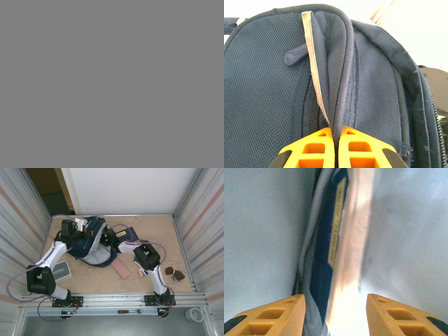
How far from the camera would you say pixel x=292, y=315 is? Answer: 6.8 cm
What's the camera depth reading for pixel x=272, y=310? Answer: 7.2 cm
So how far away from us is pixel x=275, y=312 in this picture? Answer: 7.2 cm
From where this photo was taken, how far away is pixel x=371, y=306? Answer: 8.2 cm
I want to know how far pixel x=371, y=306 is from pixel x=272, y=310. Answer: 5.6 cm
